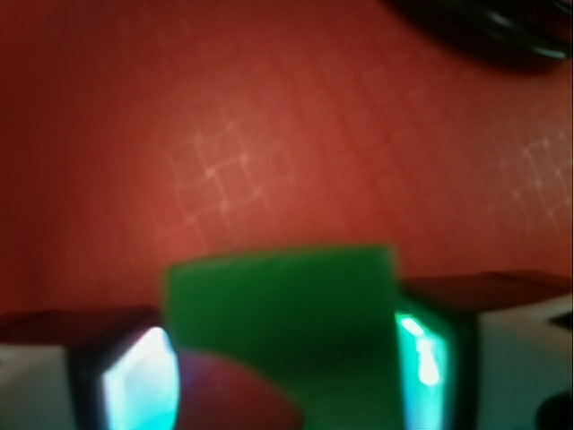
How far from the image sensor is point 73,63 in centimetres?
7.0

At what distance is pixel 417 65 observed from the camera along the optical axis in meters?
0.07

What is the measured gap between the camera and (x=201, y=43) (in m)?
0.07

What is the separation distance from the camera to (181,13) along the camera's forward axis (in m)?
0.07

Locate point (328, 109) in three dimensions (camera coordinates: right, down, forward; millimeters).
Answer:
(13, -26, 70)

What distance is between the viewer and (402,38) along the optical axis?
7.1 centimetres

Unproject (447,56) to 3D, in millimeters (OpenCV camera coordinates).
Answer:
(44, -41, 70)

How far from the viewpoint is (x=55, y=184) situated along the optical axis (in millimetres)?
68

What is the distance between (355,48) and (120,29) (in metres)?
0.06

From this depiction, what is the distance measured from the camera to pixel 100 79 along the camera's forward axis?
0.07 m

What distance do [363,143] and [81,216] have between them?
6.9 cm

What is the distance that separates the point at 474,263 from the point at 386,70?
5.1cm

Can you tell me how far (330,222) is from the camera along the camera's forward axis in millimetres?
69

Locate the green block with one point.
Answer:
(282, 322)
